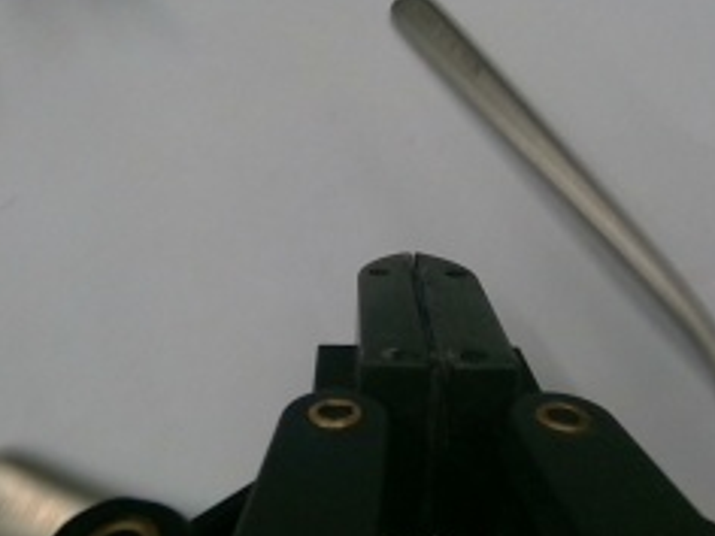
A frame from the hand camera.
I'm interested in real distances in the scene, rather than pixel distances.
Between pixel <246, 261> and pixel <119, 298>, the distance is 1.2 in.
Pixel <210, 171> is at a depth of 6.7 in.
Pixel <243, 10> appears at a camera distance of 7.7 in.
Pixel <210, 171> and pixel <243, 434> sit about 2.7 in from each other.
Ranking pixel <243, 434> and pixel <119, 171> by depth, the farther comes out as pixel <119, 171>.
The scene depth at pixel <119, 298> is 6.1 in.
The depth of pixel <671, 56> is 6.7 in.
